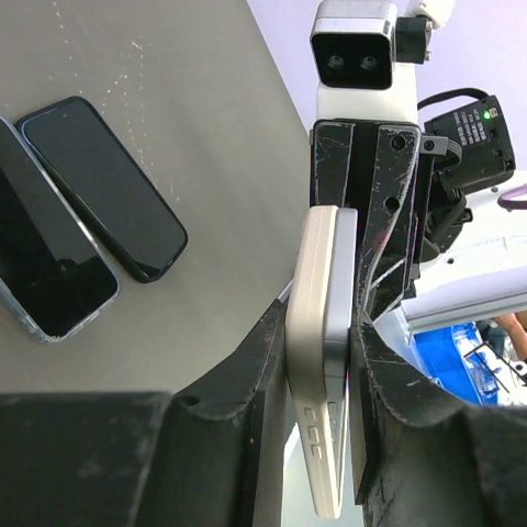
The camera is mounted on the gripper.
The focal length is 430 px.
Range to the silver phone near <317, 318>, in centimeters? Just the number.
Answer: 12.3
